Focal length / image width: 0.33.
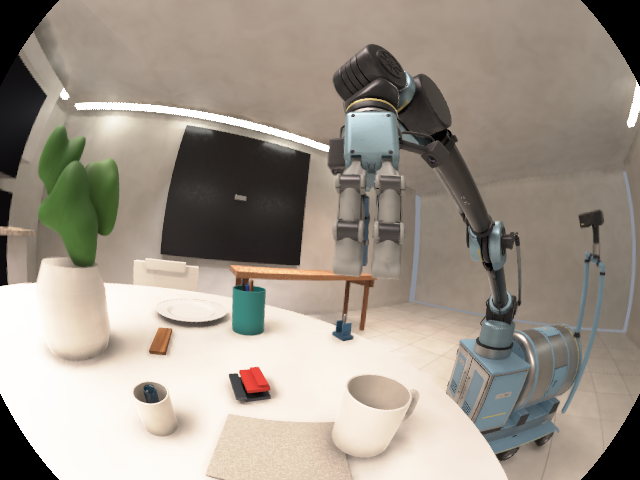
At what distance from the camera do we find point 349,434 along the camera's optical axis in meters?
0.171

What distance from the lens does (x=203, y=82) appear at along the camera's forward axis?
1646 millimetres

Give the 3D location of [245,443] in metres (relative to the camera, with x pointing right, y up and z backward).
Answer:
(-0.093, -0.253, -0.168)

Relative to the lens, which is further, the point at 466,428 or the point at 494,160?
the point at 494,160

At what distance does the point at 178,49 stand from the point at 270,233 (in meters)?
2.528

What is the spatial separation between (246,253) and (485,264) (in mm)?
2640

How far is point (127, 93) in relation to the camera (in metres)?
1.424

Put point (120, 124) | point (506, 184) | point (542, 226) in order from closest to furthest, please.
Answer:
point (120, 124) → point (542, 226) → point (506, 184)

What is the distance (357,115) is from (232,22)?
1912 mm

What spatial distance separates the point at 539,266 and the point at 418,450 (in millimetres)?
4425

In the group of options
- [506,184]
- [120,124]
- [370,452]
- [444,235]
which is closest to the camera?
[370,452]

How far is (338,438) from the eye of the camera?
0.592 feet

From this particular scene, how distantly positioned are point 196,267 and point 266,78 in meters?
1.926

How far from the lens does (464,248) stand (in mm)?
3872

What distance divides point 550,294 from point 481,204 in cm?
422.3

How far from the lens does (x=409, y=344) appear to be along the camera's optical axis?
2.184 meters

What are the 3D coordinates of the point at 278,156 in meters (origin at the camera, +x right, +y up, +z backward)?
(-0.608, 1.223, -2.932)

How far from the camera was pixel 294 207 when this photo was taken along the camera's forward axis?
3065 mm

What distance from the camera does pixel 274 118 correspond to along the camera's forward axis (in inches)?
97.87

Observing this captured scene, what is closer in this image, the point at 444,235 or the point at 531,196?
the point at 531,196

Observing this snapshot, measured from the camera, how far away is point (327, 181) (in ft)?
11.418

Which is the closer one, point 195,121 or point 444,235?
point 195,121

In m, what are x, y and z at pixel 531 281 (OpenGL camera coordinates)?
(3.860, -0.757, -2.481)
